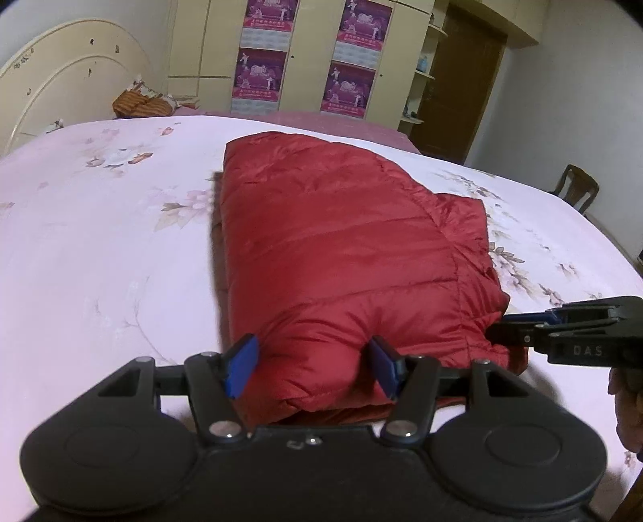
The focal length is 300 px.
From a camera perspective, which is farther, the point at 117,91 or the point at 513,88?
the point at 513,88

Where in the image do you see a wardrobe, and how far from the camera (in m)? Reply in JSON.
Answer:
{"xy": [314, 60], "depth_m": 1.922}

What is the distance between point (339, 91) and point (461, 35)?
5.128 ft

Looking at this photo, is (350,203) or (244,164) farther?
(244,164)

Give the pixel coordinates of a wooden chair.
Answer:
[574, 192]

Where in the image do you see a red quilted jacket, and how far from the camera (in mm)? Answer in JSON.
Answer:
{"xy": [341, 248], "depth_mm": 187}

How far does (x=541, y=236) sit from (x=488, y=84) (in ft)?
10.139

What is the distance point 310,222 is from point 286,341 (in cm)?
9.6

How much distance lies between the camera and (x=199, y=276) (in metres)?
0.234

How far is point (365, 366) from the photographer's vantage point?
13.8 centimetres

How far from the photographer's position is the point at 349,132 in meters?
1.674

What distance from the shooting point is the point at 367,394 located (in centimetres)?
13.3

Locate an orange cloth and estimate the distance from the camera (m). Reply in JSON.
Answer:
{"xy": [140, 104], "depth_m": 1.240}

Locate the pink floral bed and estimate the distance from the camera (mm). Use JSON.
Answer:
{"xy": [100, 248], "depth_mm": 230}

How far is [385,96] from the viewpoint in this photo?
219.3 centimetres

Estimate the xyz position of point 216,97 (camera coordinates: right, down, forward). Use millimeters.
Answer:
(-791, -1381, 2000)

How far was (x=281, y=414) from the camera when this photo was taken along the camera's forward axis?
0.125 m

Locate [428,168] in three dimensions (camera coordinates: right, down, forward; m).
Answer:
(0.250, -0.234, 0.617)

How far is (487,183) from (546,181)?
2.189 metres

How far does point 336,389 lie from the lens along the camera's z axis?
128 mm

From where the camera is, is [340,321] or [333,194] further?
[333,194]

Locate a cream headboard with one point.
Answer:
(60, 88)

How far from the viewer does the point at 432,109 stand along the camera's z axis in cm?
262.5
